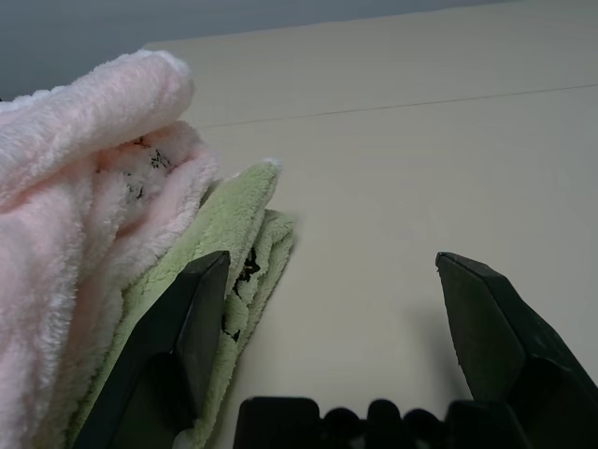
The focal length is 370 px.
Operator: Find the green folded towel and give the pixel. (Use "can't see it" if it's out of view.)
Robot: [234, 242]
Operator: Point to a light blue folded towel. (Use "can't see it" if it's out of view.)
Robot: can't see it
